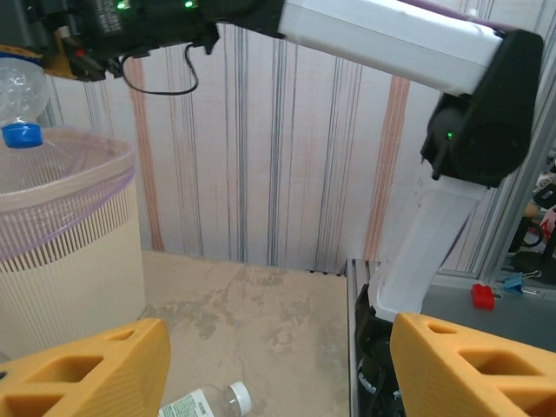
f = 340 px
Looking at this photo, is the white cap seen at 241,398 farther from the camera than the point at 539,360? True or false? True
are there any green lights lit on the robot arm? yes, a few small ones
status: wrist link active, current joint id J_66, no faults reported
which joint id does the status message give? the status message gives joint id J_66.
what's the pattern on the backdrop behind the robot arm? vertical stripes on a pale background
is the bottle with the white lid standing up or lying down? it's lying down on its side.
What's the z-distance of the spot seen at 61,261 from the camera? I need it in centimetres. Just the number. 42.6
